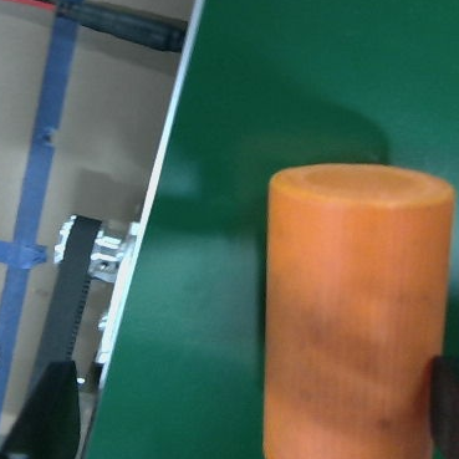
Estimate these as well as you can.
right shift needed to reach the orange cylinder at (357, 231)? Yes
